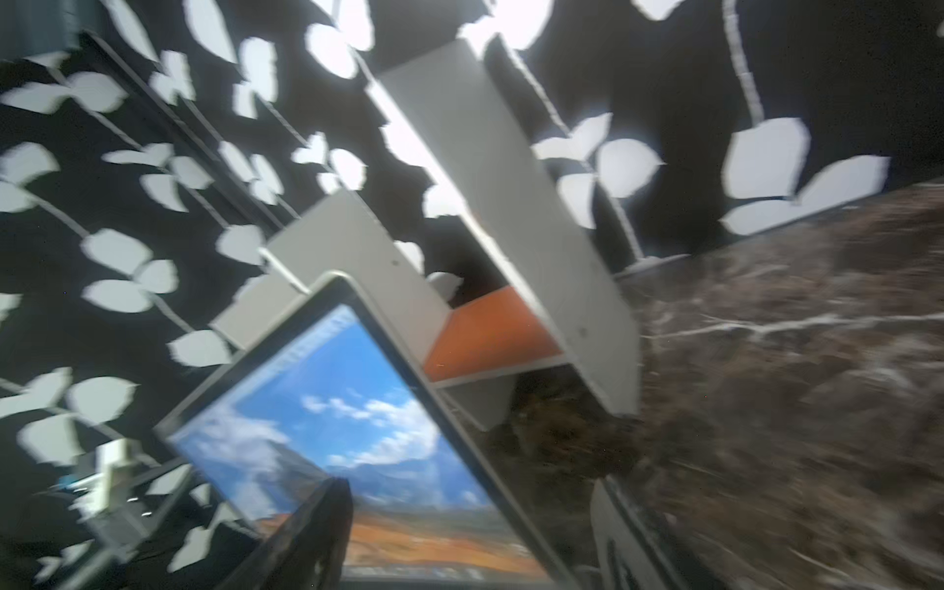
1. need to line the fingers up with the laptop, which way, left or right?
left
2. Please tell me the depth of the laptop as seen from the camera. A rough figure will do.
18 centimetres
